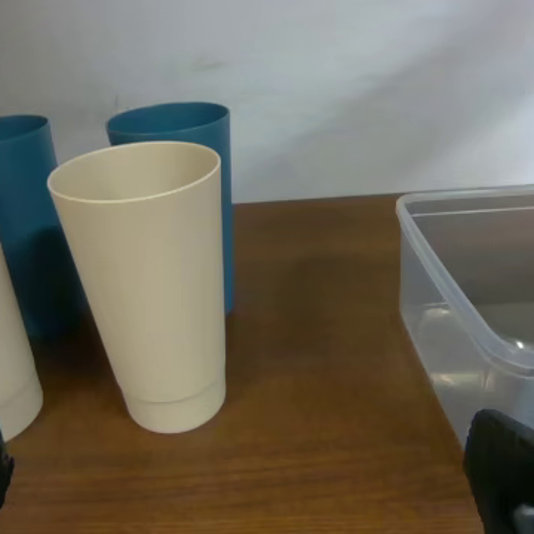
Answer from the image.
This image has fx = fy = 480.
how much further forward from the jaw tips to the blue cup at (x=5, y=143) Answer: 25.7 cm
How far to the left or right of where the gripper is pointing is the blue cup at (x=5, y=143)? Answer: Left: 16.0 cm
